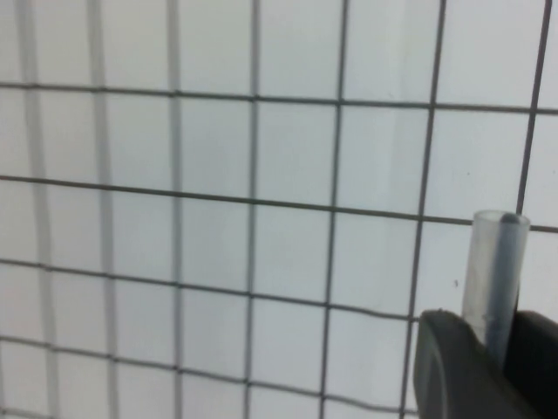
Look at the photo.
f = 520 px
I want to know how far the spot at column 485, row 179 is from the spot at column 374, row 186. Give it in mm. Digits only.
=> 68
Which one is more distant from the lens: the spot at column 70, row 312 or the spot at column 444, row 257?
=> spot at column 70, row 312
Tell me if the spot at column 374, row 186 is nearer to the camera than 200 millimetres. Return a boolean.
=> false
Quick one: depth of the spot at column 287, row 390, in mm? Digits only.
=> 391
Find the distance between the spot at column 444, row 257 and the spot at column 20, row 91. Give it in mm. Digits only.
=> 342
So how far is the spot at column 145, row 65 from the spot at column 70, row 312, in mm? Digits only.
=> 207
